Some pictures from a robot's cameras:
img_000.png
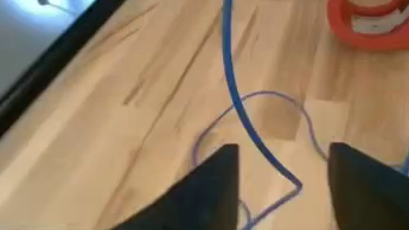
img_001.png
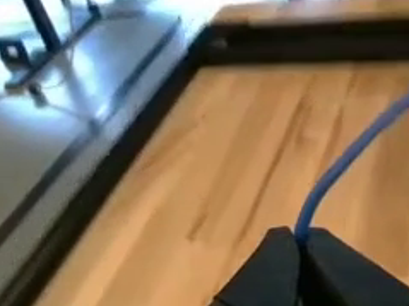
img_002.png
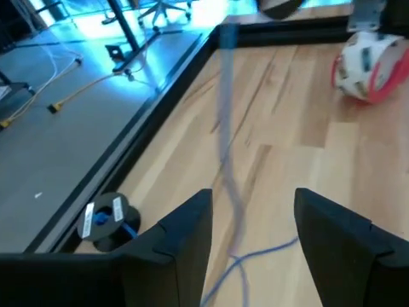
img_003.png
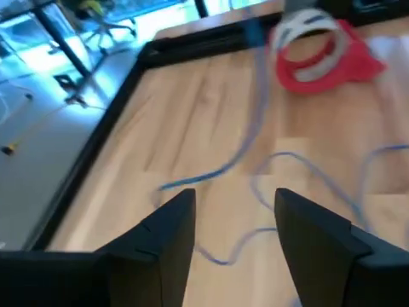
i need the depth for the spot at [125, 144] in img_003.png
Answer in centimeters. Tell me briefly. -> Somewhere near 42.9 cm.
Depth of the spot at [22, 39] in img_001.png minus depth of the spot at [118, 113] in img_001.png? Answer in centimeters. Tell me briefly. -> Around 72.7 cm deeper.
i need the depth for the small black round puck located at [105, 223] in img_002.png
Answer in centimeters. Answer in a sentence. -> I'd estimate 33.4 cm.
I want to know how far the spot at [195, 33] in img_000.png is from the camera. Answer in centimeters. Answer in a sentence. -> I'd estimate 45.0 cm.
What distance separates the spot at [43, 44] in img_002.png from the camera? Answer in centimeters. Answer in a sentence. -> It's about 390.0 cm away.
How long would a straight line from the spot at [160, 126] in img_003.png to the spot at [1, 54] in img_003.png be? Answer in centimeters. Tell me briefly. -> Best guess: 446.6 cm.
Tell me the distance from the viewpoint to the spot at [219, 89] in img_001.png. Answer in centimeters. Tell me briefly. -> 61.6 cm.
